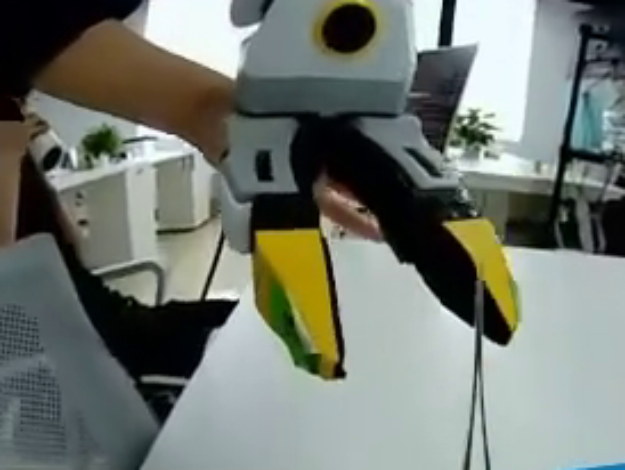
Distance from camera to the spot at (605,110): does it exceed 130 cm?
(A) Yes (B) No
(A)
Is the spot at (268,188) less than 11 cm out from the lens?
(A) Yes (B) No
(B)
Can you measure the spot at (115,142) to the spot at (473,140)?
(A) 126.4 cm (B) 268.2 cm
(B)
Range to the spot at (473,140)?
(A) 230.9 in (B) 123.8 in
(B)
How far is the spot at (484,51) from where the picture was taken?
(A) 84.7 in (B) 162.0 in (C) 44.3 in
(B)
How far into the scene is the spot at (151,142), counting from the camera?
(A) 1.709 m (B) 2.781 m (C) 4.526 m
(C)
